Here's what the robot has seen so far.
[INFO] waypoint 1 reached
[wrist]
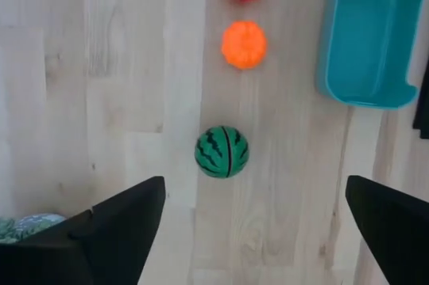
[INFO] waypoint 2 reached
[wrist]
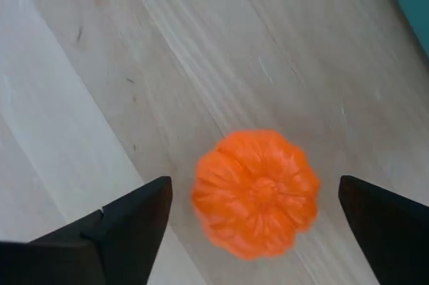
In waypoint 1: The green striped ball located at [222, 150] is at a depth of 27.3 cm.
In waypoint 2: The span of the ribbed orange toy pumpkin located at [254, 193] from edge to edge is 4.7 cm.
